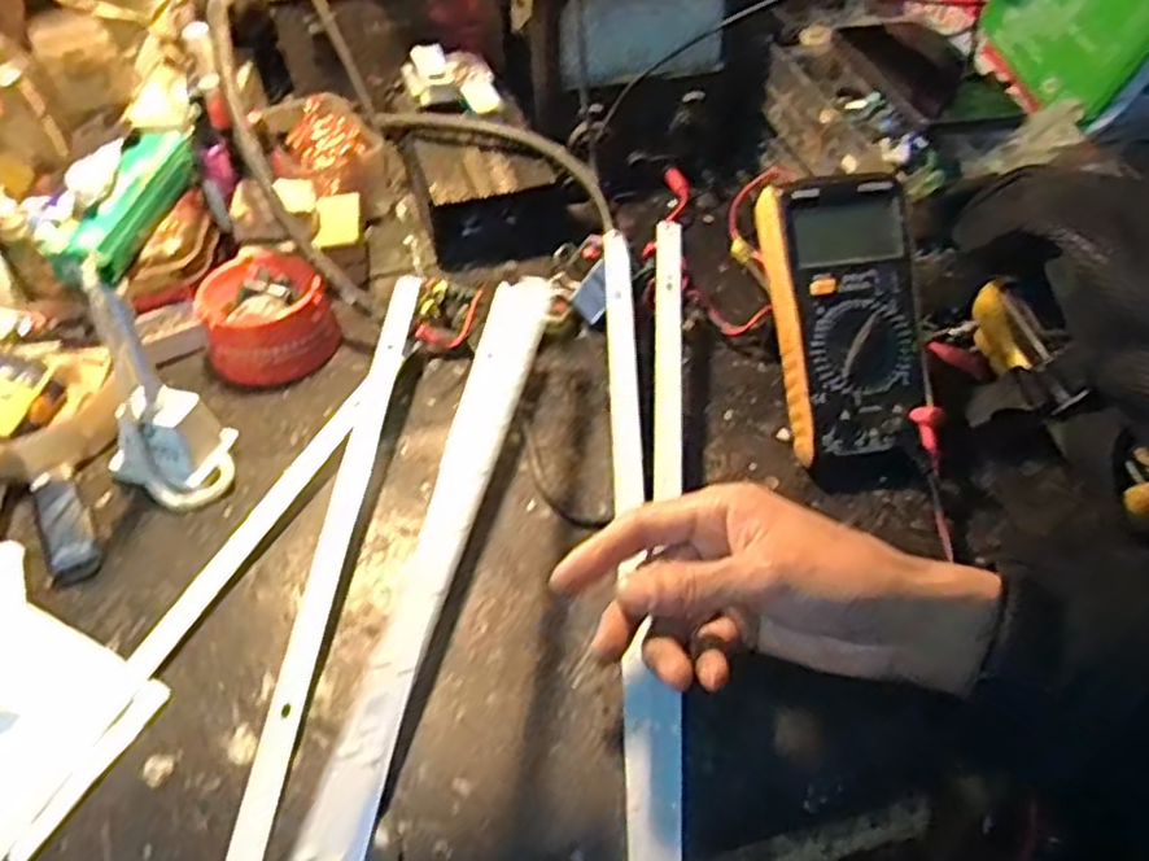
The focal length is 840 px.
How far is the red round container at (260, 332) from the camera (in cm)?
56.7
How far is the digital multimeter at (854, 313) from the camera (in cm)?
49.2
